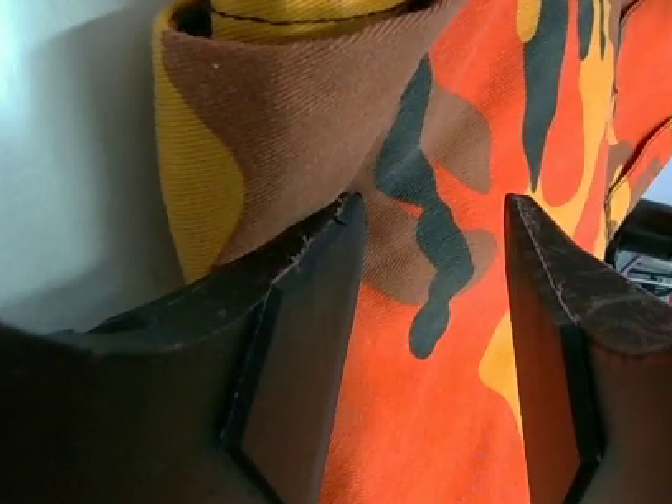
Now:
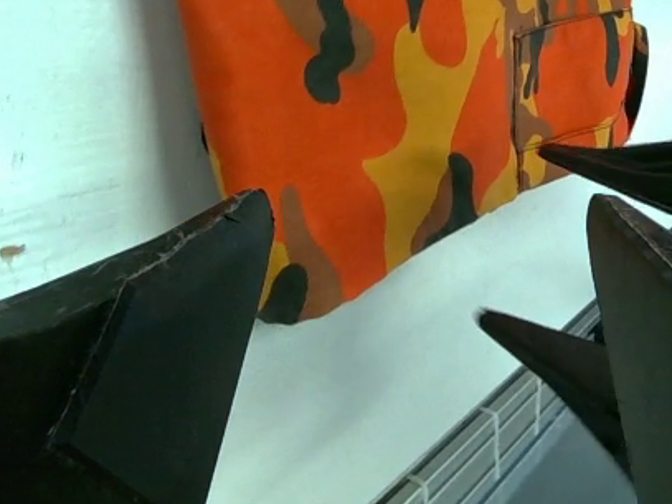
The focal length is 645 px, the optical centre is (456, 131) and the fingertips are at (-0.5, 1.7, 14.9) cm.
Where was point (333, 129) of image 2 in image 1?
[442, 366]
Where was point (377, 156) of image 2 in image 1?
[486, 350]
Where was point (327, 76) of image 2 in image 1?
[436, 314]
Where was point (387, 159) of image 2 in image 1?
[495, 343]
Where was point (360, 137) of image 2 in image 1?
[472, 351]
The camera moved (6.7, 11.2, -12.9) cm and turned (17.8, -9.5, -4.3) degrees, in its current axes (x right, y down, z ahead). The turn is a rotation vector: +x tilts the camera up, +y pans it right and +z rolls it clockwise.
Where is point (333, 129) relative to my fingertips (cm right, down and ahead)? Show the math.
Match in image 1: (442, 366)
Lens distortion: small
With the camera's turn undone = (442, 366) rotated by (-17.8, 9.5, 4.3) degrees = (528, 638)
Disparity in y = 638 − 129 = 509 px
Pixels from centre = 638 − 131 = 507 px
Depth = (focal length × move down − pixels from centre × move ahead) / disparity = (645 × 11.2 − 507 × (-12.9)) / 509 = (7224 − (-6540.3)) / 509 = 13764.3 / 509 = 27.0 cm
Right of the camera = (x − centre x) × depth / focal length = (333 − 456) × 27.0 / 645 = -5.1 cm
Down from the camera = (y − centre y) × depth / focal length = (129 − 131) × 27.0 / 645 = -0.1 cm
From the fingertips = (right, down, depth) − fingertips = (-5.1, -0.1, 27.0) − (-0.5, 1.7, 14.9) = (-4.6, -1.8, 12.1) cm
Would closing now pinch that exact spot? no
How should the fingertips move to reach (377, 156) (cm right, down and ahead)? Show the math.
Match in image 1: (486, 350)
Lens distortion: small
With the camera's turn undone = (486, 350) rotated by (-17.8, 9.5, 4.3) degrees = (583, 625)
Disparity in y = 625 − 156 = 469 px
Pixels from centre = 625 − 131 = 494 px
Depth = (focal length × move down − pixels from centre × move ahead) / disparity = (645 × 11.2 − 494 × (-12.9)) / 469 = (7224 − (-6372.6)) / 469 = 13596.6 / 469 = 29.0 cm
Right of the camera = (x − centre x) × depth / focal length = (377 − 456) × 29.0 / 645 = -3.6 cm
Down from the camera = (y − centre y) × depth / focal length = (156 − 131) × 29.0 / 645 = 1.1 cm
From the fingertips = (right, down, depth) − fingertips = (-3.6, 1.1, 29.0) − (-0.5, 1.7, 14.9) = (-3.1, -0.6, 14.1) cm
Would closing now pinch that exact spot? no
